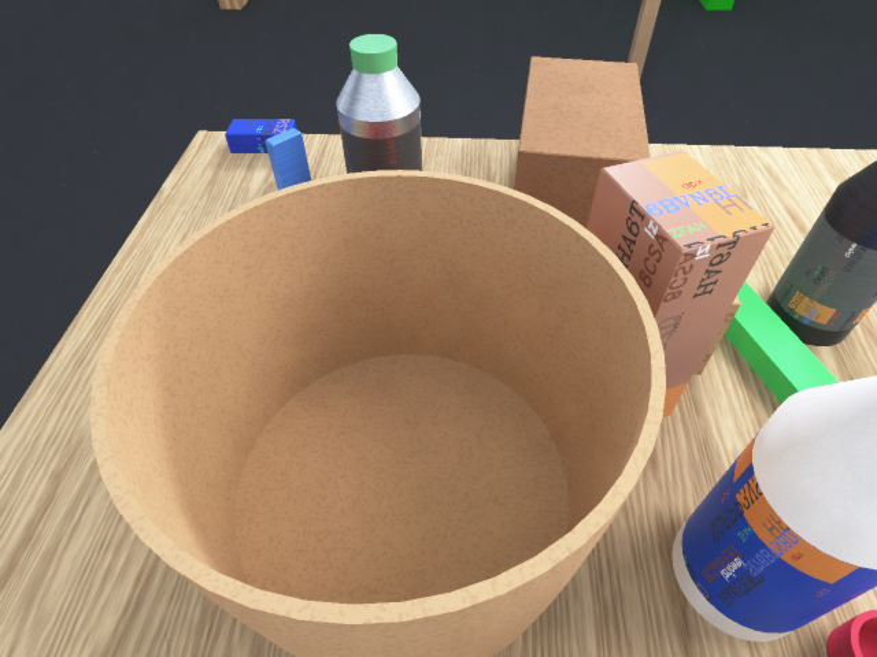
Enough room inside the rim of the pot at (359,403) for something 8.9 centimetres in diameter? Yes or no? Yes.
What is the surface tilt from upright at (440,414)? Approx. 90 deg.
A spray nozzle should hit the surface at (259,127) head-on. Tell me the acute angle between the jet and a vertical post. Approx. 2 deg.
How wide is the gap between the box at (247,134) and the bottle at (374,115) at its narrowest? Approx. 8.6 centimetres.
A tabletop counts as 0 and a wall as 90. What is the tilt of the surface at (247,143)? Approx. 90 deg.
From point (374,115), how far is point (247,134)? Approx. 17.6 centimetres.
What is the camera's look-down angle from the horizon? Approx. 49 deg.
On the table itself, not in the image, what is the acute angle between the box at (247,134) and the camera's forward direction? Approx. 88 deg.
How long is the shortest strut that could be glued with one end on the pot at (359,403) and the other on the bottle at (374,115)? Approx. 12.3 centimetres.
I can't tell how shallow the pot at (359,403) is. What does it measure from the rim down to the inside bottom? Approx. 12.3 centimetres.
